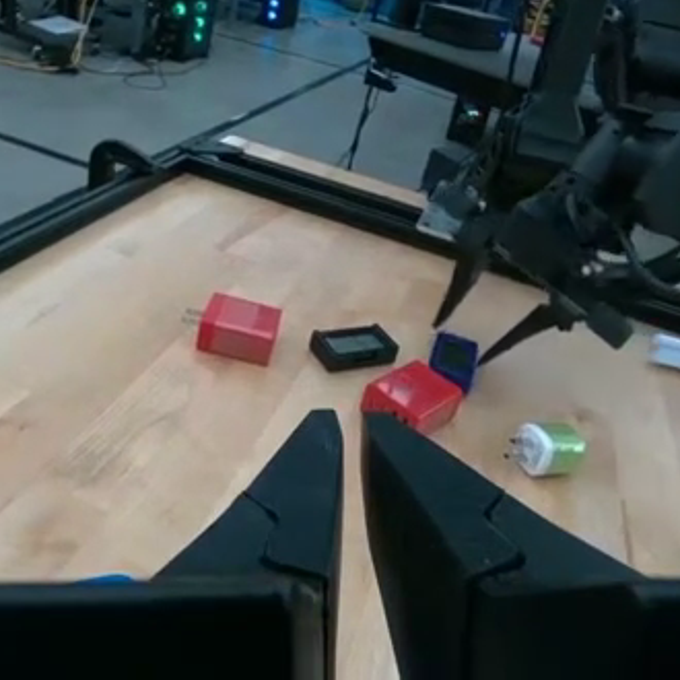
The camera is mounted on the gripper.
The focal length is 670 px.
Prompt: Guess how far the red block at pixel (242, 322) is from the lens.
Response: Roughly 49.4 cm from the viewpoint.

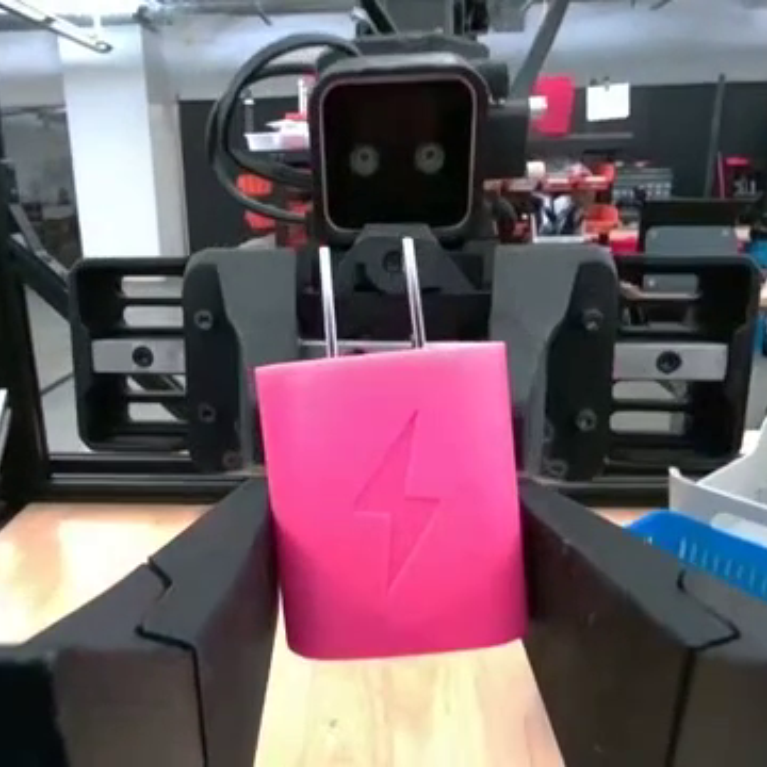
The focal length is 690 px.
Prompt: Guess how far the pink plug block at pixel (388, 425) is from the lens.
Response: Roughly 8.5 cm from the viewpoint.

